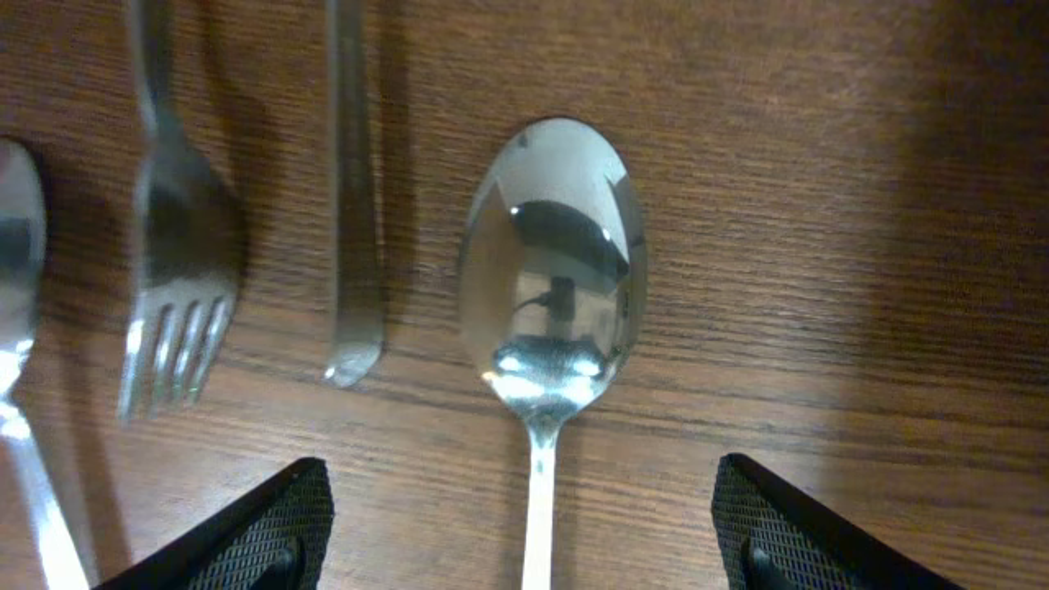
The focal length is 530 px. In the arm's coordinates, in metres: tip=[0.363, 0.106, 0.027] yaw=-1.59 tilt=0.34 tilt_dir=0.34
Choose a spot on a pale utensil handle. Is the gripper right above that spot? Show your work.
Pale utensil handle: at (41, 505)
Going straight down, the gripper lands at: (536, 430)
Offset right in the picture ≈ -0.142 m
Offset up in the picture ≈ -0.035 m
Picture right, in the arm's axes = (cos(yaw), sin(yaw)) = (cos(-1.59), sin(-1.59)) = (-0.019, -1.000)
Picture up, in the arm's axes = (-sin(yaw), cos(yaw)) = (1.000, -0.019)
Move = offset right × picture right + offset up × picture up = -0.142 × (-0.019, -1.000) + (-0.035) × (1.000, -0.019) = (-0.032, 0.143) m
New position = tip + move = (0.363, 0.106) + (-0.032, 0.143) = (0.331, 0.249) m
Length of the move = √((-0.032)² + 0.143²) = 0.147 m
Lined up (within 0.02 m)? 0.147 ≥ 0.02, so no
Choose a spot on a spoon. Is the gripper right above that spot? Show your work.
Spoon: at (551, 256)
Going straight down, the gripper lands at: (536, 430)
Offset right in the picture ≈ 0.002 m
Offset up in the picture ≈ 0.039 m
Picture right, in the arm's axes = (cos(yaw), sin(yaw)) = (cos(-1.59), sin(-1.59)) = (-0.019, -1.000)
Picture up, in the arm's axes = (-sin(yaw), cos(yaw)) = (1.000, -0.019)
Move = offset right × picture right + offset up × picture up = 0.002 × (-0.019, -1.000) + 0.039 × (1.000, -0.019) = (0.039, -0.003) m
New position = tip + move = (0.363, 0.106) + (0.039, -0.003) = (0.402, 0.103) m
Length of the move = √(0.039² + (-0.003)²) = 0.039 m
Lined up (within 0.02 m)? 0.039 ≥ 0.02, so no
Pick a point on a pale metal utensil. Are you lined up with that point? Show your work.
Pale metal utensil: at (23, 222)
Going straight down, the gripper lands at: (536, 430)
Offset right in the picture ≈ -0.129 m
Offset up in the picture ≈ 0.046 m
Picture right, in the arm's axes = (cos(yaw), sin(yaw)) = (cos(-1.59), sin(-1.59)) = (-0.019, -1.000)
Picture up, in the arm's axes = (-sin(yaw), cos(yaw)) = (1.000, -0.019)
Move = offset right × picture right + offset up × picture up = -0.129 × (-0.019, -1.000) + 0.046 × (1.000, -0.019) = (0.048, 0.128) m
New position = tip + move = (0.363, 0.106) + (0.048, 0.128) = (0.411, 0.234) m
Length of the move = √(0.048² + 0.128²) = 0.137 m
Lined up (within 0.02 m)? 0.137 ≥ 0.02, so no
